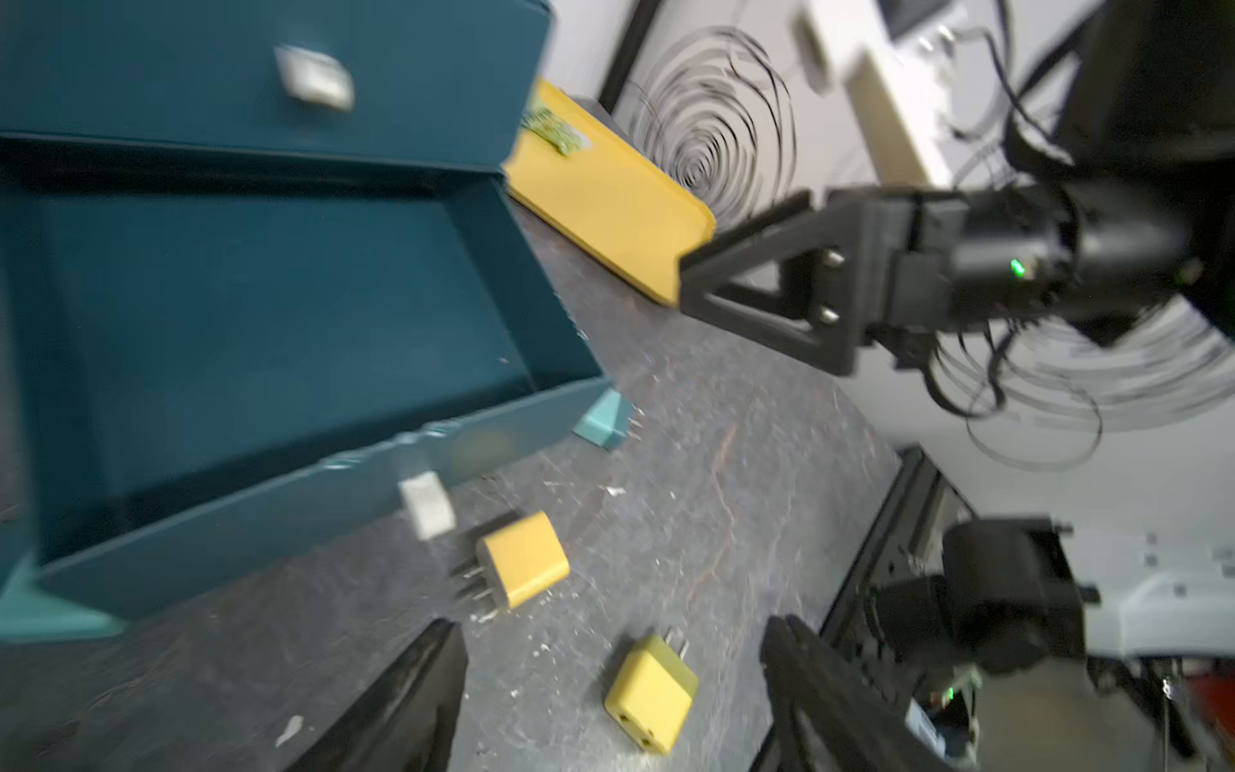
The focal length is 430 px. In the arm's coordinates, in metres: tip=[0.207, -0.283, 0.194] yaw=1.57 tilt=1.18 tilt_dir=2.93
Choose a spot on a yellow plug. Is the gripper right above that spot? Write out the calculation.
Yellow plug: pixel (649, 700)
Spot straight below the gripper: (447, 703)
Offset right in the image ≈ 0.108 m
Offset up in the image ≈ 0.002 m
Image right, in the arm's axes = (cos(yaw), sin(yaw)) = (cos(1.57), sin(1.57)) = (0.001, 1.000)
Image up, in the arm's axes = (-sin(yaw), cos(yaw)) = (-1.000, 0.001)
Move = offset right × image right + offset up × image up = 0.108 × (0.001, 1.000) + 0.002 × (-1.000, 0.001) = (-0.002, 0.108) m
Goal = tip + move = (0.207, -0.283) + (-0.002, 0.108) = (0.205, -0.175) m
Length of the move = √((-0.002)² + 0.108²) = 0.108 m
Lined up (within 0.02 m)? 0.108 ≥ 0.02, so no
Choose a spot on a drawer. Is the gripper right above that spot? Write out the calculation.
Drawer: pixel (130, 71)
Spot straight below the gripper: (447, 703)
Offset right in the image ≈ -0.157 m
Offset up in the image ≈ 0.133 m
Image right, in the arm's axes = (cos(yaw), sin(yaw)) = (cos(1.57), sin(1.57)) = (0.001, 1.000)
Image up, in the arm's axes = (-sin(yaw), cos(yaw)) = (-1.000, 0.001)
Move = offset right × image right + offset up × image up = -0.157 × (0.001, 1.000) + 0.133 × (-1.000, 0.001) = (-0.133, -0.157) m
Goal = tip + move = (0.207, -0.283) + (-0.133, -0.157) = (0.074, -0.440) m
Length of the move = √((-0.133)² + (-0.157)²) = 0.206 m
Lined up (within 0.02 m)? 0.206 ≥ 0.02, so no
